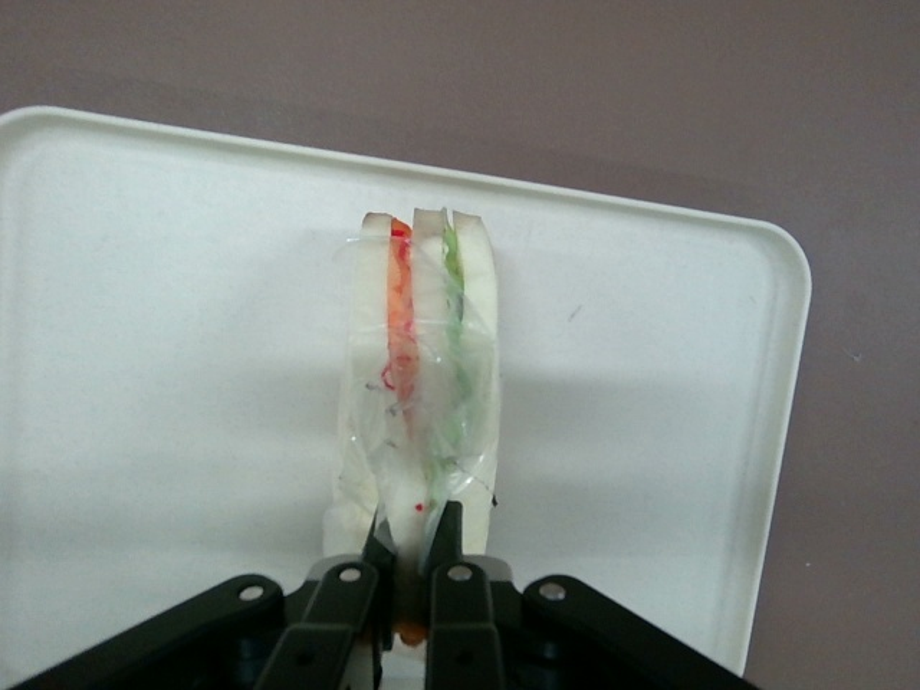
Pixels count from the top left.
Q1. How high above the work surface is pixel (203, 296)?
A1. roughly 0.0 inches

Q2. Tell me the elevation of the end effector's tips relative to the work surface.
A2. roughly 3.9 inches

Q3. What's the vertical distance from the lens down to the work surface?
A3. roughly 10.1 inches

